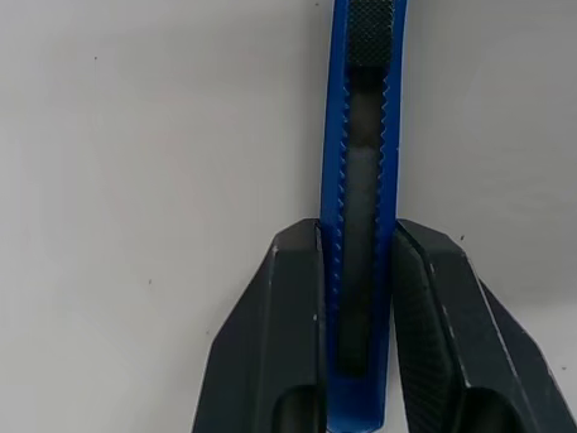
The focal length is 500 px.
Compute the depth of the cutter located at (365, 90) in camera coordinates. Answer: 9.8 centimeters
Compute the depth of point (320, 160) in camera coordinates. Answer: 10.7 centimeters
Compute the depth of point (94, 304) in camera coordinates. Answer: 11.3 centimeters
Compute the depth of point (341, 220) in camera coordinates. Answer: 9.5 centimeters
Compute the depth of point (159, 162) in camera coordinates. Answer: 11.5 centimeters
